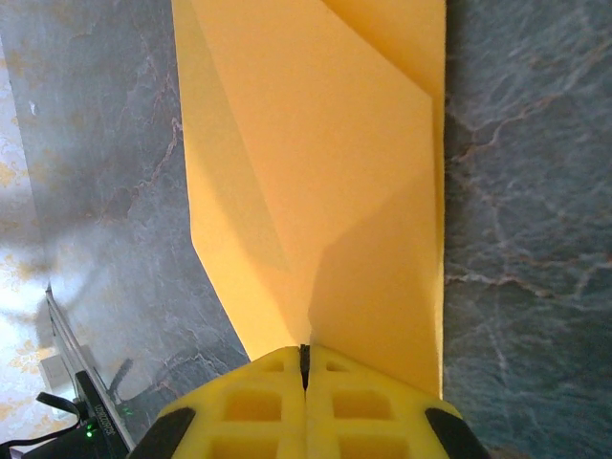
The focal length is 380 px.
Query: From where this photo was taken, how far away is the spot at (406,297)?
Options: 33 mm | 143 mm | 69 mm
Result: 69 mm
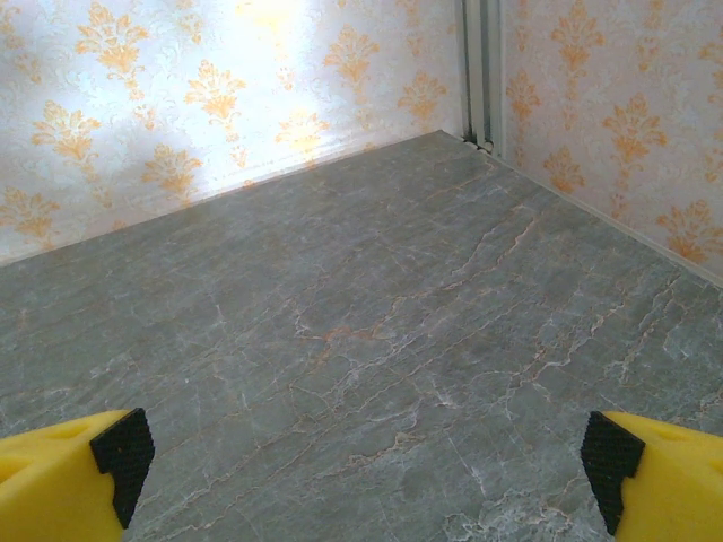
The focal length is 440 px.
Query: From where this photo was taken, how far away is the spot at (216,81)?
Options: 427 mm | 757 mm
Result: 427 mm
